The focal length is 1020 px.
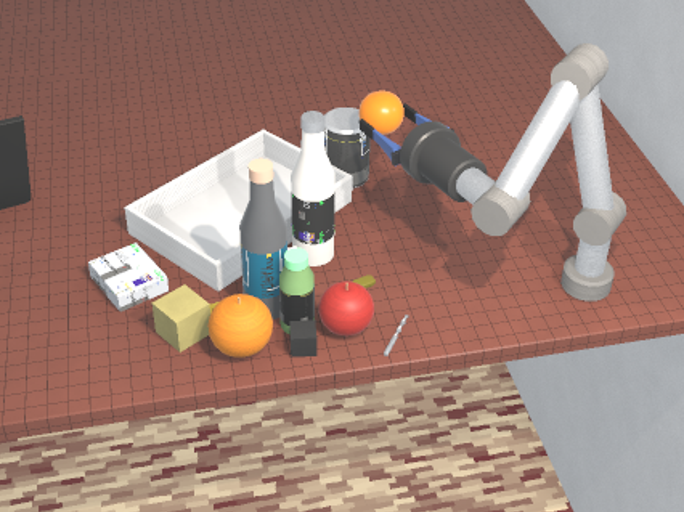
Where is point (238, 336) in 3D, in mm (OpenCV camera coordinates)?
(-127, 98, 1270)

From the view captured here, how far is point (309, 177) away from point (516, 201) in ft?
0.943

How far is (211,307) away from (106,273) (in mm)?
154

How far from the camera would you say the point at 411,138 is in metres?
1.351

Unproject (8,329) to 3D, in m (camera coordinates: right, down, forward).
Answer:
(-0.430, 0.095, 1.352)

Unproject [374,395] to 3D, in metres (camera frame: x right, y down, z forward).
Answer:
(0.080, 0.337, 2.486)

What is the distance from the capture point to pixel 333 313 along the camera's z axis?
1310 mm

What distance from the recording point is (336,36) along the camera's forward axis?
78.09 inches

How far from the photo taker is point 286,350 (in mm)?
1328

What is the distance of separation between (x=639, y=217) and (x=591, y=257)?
228 mm

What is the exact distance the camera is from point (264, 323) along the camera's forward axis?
1.284 m

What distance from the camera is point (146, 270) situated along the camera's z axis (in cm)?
140.3

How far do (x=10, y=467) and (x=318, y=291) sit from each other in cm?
121.4

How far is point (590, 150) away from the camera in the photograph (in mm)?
1278

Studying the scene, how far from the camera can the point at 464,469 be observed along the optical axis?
2.319 metres

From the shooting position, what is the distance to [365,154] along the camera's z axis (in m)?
1.568
